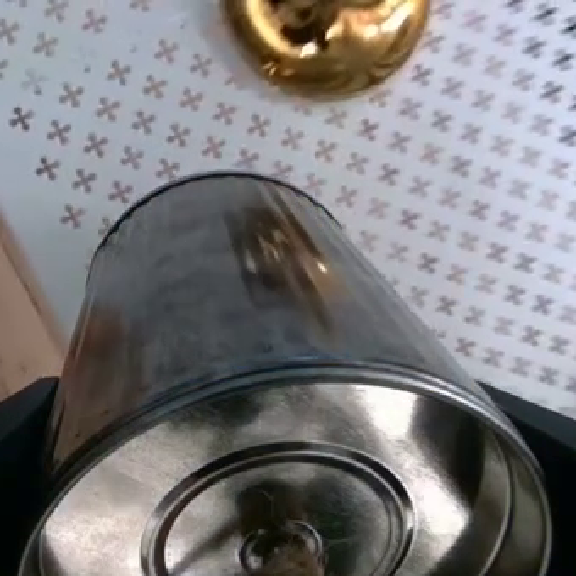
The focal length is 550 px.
- Distance from the end of the fingers to the squat silver cylinder seen at column 271, row 415, please. In cm, please. Reply in plain English.
- It measures 3.6 centimetres.
